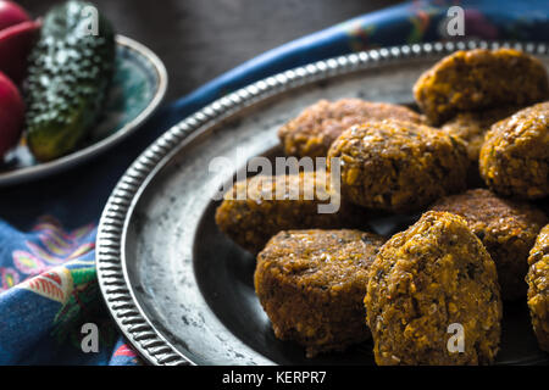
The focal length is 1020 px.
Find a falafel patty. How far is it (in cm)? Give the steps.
Position in the image: (433, 295)
Endpoints: (430, 363), (438, 212)
Size in pixels = sqrt((438 - 430)^2 + (363 - 212)^2) = 151 px
Physical size ≈ 5.5 cm
Distance = focal length * physical size / size in pixels = 1020 * 5.5 / 151 = 37.2 cm
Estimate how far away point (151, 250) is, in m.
0.479
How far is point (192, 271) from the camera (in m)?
0.471
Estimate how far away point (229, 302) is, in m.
0.459
